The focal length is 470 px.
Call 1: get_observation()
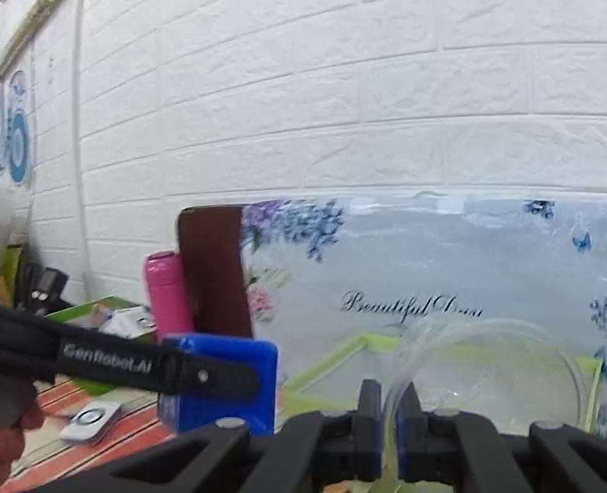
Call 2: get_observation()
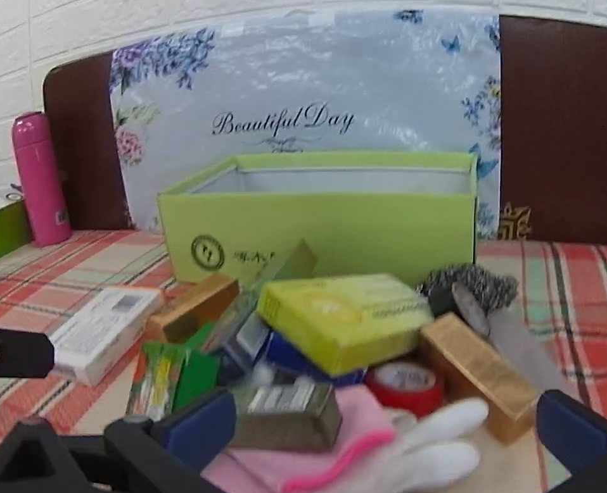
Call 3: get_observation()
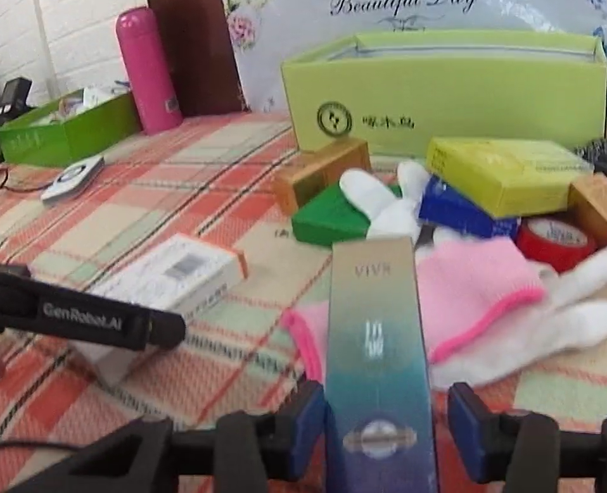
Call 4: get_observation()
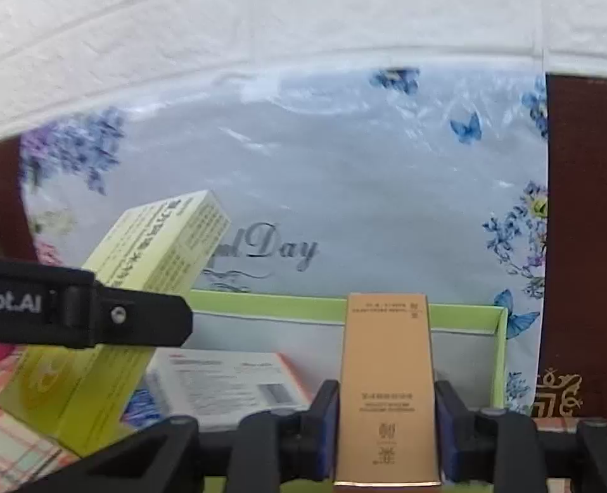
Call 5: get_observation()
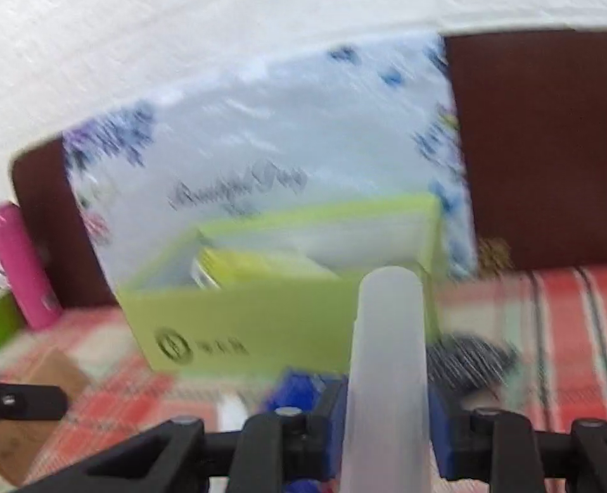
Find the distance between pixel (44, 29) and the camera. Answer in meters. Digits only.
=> 0.539
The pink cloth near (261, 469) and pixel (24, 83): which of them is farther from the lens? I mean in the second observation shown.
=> pixel (24, 83)
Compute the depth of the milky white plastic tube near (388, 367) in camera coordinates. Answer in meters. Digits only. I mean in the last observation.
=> 0.134
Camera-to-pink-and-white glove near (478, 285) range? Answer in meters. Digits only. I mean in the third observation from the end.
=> 0.208
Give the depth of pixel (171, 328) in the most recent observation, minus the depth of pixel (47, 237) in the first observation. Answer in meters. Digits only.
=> -0.765
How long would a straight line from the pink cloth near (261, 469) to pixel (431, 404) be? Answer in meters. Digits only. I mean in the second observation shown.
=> 0.097
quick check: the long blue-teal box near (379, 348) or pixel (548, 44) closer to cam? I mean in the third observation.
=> long blue-teal box near (379, 348)
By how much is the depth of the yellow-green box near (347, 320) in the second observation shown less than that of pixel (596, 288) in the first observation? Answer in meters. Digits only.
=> 0.132
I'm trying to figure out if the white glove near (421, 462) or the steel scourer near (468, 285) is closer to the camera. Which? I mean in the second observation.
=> white glove
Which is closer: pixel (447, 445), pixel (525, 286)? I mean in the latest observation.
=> pixel (447, 445)
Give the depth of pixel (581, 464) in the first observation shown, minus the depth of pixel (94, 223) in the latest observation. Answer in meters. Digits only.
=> -0.531
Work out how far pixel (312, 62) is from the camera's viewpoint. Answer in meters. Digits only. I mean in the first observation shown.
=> 0.570
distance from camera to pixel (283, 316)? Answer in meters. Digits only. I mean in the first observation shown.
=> 0.630
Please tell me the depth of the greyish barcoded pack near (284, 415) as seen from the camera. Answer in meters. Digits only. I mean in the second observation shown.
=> 0.202
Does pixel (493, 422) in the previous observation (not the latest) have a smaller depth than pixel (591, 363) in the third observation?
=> yes
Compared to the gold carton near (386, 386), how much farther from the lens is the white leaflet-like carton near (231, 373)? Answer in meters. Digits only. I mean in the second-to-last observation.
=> 0.189
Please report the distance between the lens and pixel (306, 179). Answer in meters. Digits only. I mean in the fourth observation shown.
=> 0.318
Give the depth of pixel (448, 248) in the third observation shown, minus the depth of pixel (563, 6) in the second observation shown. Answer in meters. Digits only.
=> -0.164
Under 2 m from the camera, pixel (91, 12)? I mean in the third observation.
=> yes
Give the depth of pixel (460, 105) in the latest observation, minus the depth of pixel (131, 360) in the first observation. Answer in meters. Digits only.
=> 0.246
